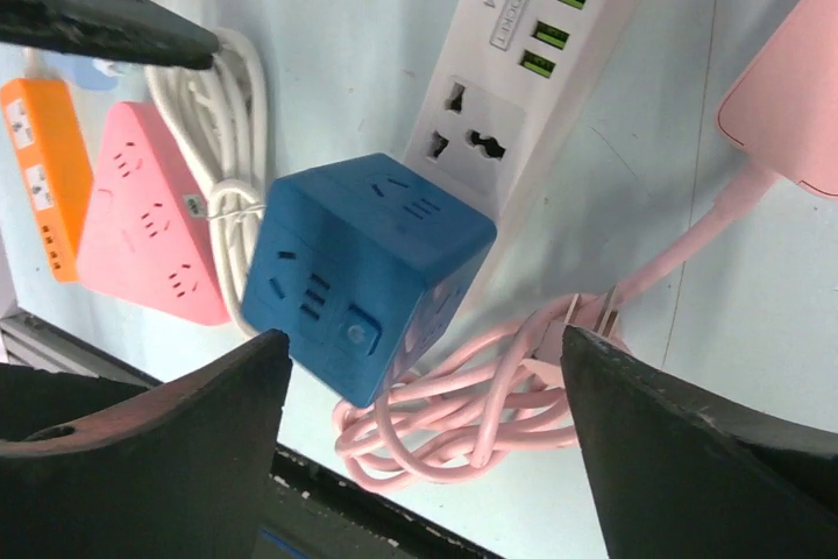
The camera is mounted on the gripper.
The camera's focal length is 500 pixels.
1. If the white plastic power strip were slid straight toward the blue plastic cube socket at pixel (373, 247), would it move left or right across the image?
Left.
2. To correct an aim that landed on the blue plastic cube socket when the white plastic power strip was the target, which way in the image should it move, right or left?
Right.
